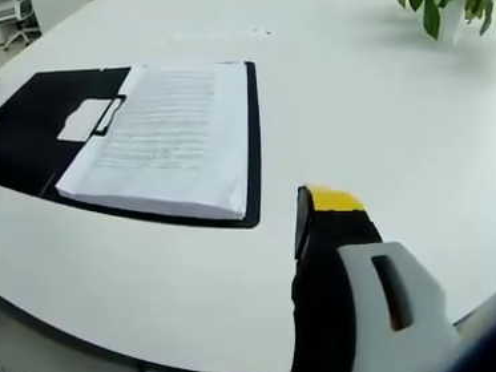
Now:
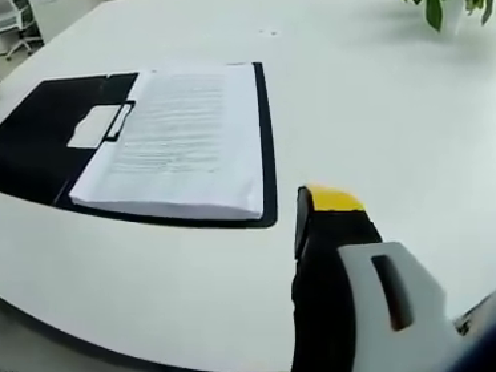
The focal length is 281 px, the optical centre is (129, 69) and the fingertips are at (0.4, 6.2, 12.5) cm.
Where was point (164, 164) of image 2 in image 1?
[149, 160]
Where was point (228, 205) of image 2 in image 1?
[211, 203]
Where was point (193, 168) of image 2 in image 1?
[179, 164]
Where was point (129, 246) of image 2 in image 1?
[117, 241]
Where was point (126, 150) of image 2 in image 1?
[113, 145]
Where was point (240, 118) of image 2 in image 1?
[228, 117]
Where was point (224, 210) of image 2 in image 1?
[207, 209]
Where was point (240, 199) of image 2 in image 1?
[223, 198]
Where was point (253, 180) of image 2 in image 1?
[238, 178]
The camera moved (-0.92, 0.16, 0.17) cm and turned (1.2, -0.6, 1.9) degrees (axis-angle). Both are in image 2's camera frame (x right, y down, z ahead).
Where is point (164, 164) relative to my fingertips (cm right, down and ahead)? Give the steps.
In image 1: (149, 160)
Lens distortion: small
With the camera's turn undone = (149, 160) rotated by (-1.2, 0.6, -1.9) degrees = (155, 166)
Shift in x = 155 - 164 = -9 px, too small to triangulate
Estimated depth ≈ 31.2 cm
Right of the camera ≈ 4.0 cm
Down from the camera ≈ 11.0 cm
Offset = (right, down, depth) - fingertips = (4.0, 11.0, 31.2) - (0.4, 6.2, 12.5) = (3.6, 4.8, 18.7) cm
Would the fingertips close on that exact spot? no
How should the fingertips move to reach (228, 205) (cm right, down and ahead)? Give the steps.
In image 1: (211, 203)
Lens distortion: too large to triangulate
Estimated depth ≈ 23.4 cm
Right of the camera ≈ 9.4 cm
Down from the camera ≈ 12.9 cm
Offset = (right, down, depth) - fingertips = (9.4, 12.9, 23.4) - (0.4, 6.2, 12.5) = (9.0, 6.7, 10.9) cm
Would the fingertips close on that exact spot? no
